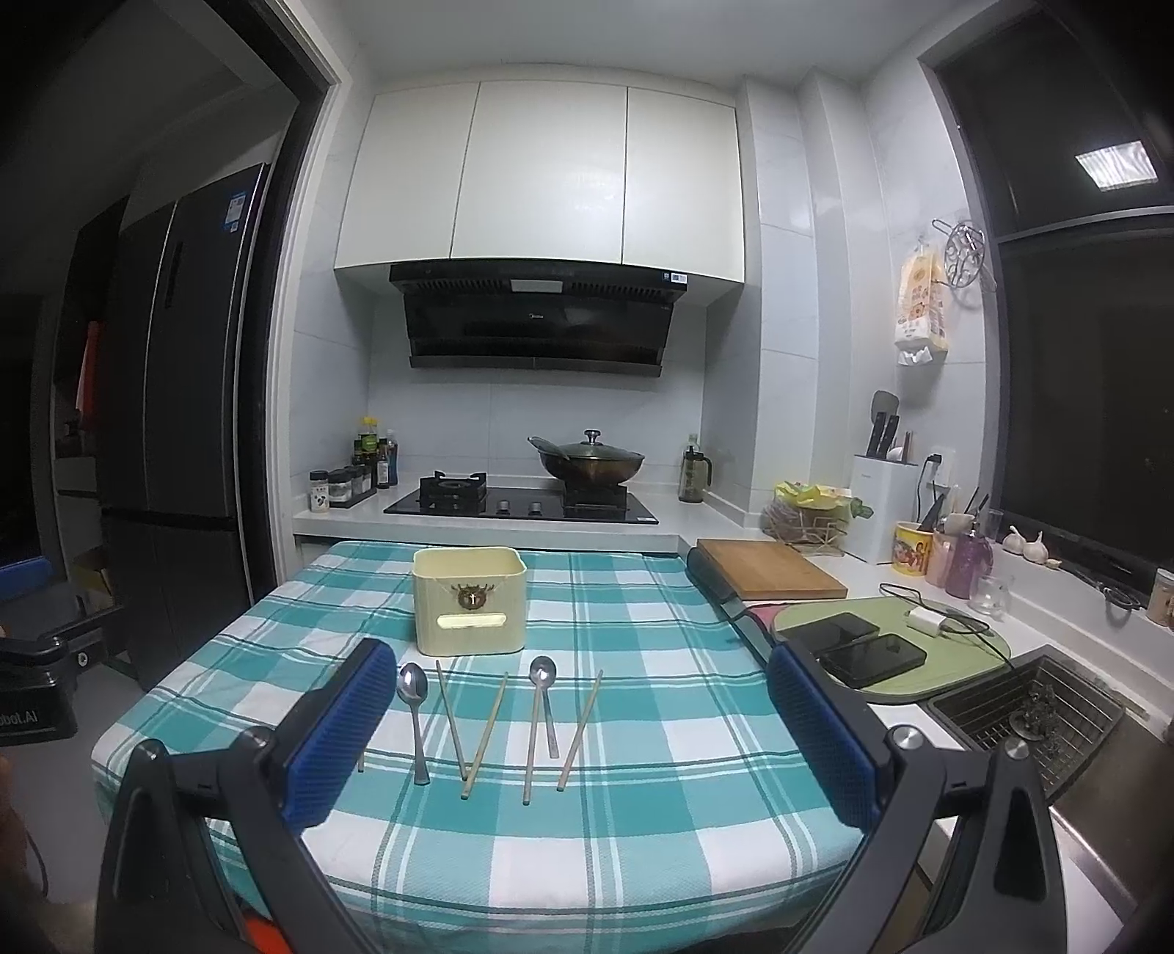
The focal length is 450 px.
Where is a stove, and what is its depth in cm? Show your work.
Location: (442, 494)
Edges: (413, 492), (640, 502)
Size in pixels = √((640 - 413)² + (502 - 492)²) = 227 px
True size ≈ 70.2 cm
Depth = focal length × true size / size in pixels = 450 × 70.2 / 227 = 139.2 cm
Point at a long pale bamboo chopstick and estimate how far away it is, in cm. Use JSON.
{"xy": [486, 733], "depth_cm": 44.8}
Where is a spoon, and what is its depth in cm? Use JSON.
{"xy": [413, 684], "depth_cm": 49.9}
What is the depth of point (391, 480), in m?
1.523
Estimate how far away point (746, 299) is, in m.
1.180
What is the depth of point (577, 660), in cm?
62.3
